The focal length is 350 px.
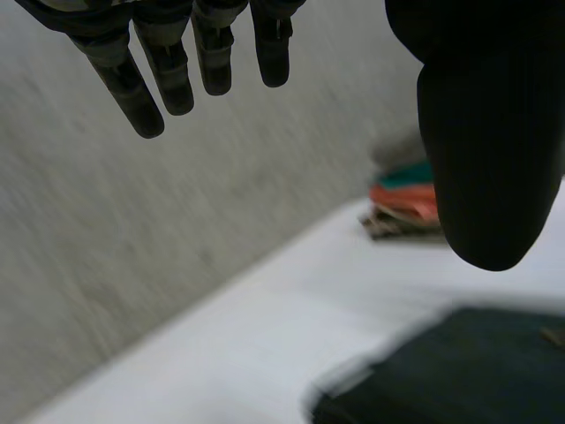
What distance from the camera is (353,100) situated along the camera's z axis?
3.067 ft

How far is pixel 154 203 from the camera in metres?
0.588

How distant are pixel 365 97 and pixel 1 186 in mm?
844

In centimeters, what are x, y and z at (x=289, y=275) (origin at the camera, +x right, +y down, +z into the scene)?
(1.0, 10.5, 60.8)

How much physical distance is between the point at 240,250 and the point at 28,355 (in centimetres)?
36.6

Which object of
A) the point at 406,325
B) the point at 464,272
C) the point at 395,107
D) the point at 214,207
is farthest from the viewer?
the point at 395,107

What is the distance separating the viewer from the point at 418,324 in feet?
1.175

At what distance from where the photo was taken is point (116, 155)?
55.3cm

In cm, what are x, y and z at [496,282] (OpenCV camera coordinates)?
(23.5, 7.4, 37.9)

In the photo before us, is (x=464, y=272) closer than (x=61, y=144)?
Yes

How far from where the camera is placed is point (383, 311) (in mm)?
404

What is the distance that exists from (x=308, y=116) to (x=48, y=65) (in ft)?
1.703

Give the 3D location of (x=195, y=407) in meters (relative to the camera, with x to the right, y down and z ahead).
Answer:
(-0.093, 0.204, 0.364)

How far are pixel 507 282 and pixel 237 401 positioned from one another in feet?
1.021

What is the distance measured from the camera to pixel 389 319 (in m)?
0.386

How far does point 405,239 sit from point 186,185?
390 millimetres

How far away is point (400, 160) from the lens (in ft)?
3.450

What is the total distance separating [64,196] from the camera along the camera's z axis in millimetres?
505

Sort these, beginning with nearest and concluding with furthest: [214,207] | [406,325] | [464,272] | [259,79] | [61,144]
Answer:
[406,325] < [464,272] < [61,144] < [214,207] < [259,79]

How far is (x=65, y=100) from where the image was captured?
50.9 centimetres

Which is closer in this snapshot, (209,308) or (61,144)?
(61,144)

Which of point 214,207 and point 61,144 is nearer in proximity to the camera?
point 61,144

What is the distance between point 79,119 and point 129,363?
37.5cm
